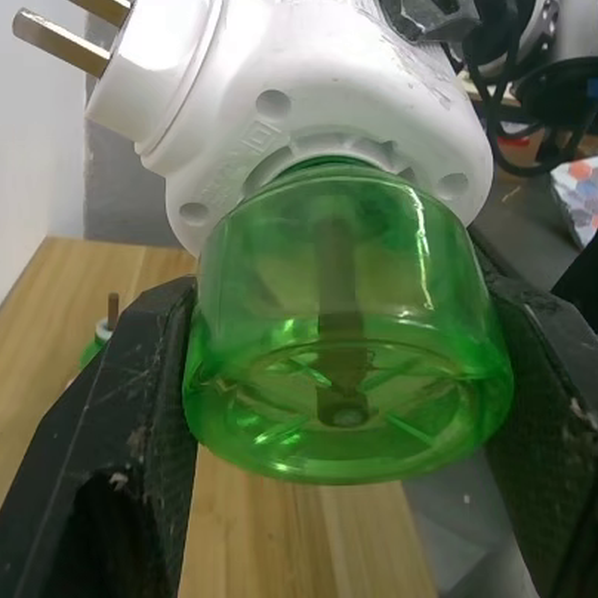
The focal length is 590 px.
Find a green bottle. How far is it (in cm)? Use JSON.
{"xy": [348, 360], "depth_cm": 7.0}
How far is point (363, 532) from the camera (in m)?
0.33
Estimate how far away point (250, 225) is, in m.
0.08
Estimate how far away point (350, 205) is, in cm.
8.0
